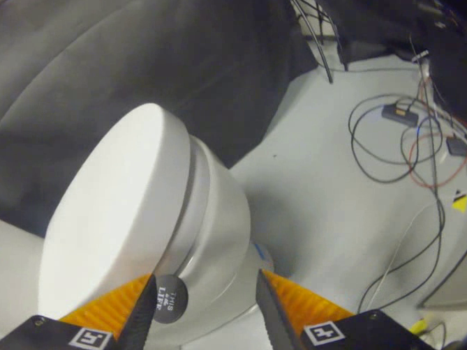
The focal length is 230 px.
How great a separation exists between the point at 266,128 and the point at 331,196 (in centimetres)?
43.3

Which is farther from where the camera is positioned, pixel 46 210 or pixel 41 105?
pixel 46 210

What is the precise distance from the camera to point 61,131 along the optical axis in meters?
0.516

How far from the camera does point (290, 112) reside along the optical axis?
81.5 cm

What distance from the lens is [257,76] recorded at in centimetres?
71.6

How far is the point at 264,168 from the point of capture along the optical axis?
2.314ft

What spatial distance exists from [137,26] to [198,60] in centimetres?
21.7

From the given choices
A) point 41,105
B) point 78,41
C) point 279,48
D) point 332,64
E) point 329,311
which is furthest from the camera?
point 332,64

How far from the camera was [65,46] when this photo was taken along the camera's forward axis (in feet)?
1.258

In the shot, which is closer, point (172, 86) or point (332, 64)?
point (172, 86)

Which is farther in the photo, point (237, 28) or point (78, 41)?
point (237, 28)

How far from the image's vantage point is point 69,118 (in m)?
0.507

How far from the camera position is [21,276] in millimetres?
267

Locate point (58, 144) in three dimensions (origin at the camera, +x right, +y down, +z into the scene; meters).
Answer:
(-0.515, -0.118, 0.533)

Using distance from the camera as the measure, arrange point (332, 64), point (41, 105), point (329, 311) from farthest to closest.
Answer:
point (332, 64) > point (41, 105) > point (329, 311)

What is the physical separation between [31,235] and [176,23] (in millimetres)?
749

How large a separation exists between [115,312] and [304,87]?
3.250ft

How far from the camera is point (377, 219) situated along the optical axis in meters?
0.431

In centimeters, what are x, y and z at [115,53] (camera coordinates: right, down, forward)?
(-29.6, -38.2, 46.5)

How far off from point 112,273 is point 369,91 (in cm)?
91.3

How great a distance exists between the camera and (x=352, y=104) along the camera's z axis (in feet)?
2.226

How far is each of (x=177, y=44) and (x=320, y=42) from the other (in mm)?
915

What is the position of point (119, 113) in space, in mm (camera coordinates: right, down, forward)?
(-318, -209, 572)
